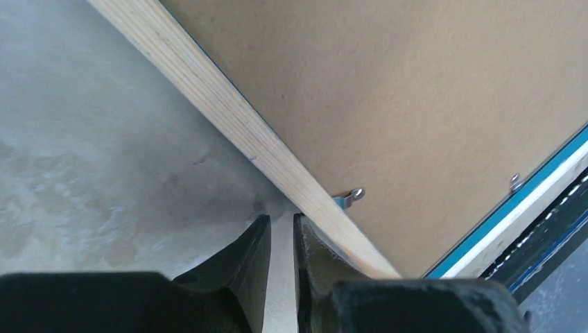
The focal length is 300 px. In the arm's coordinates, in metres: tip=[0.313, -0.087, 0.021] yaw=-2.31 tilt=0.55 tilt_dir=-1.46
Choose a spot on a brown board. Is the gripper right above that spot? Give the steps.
Brown board: at (419, 96)
Going straight down, the gripper lands at: (277, 211)
Gap right in the image ≈ 0.082 m
Gap up in the image ≈ 0.054 m
Image right, in the arm's axes = (cos(yaw), sin(yaw)) = (cos(-2.31), sin(-2.31)) = (-0.674, -0.739)
Image up, in the arm's axes = (-sin(yaw), cos(yaw)) = (0.739, -0.674)
Move = gap right × image right + gap up × image up = 0.082 × (-0.674, -0.739) + 0.054 × (0.739, -0.674) = (-0.015, -0.097) m
Goal = tip + move = (0.313, -0.087) + (-0.015, -0.097) = (0.298, -0.184) m
Distance to move = √((-0.015)² + (-0.097)²) = 0.098 m
Lined up (within 0.02 m)? 0.098 ≥ 0.02, so no
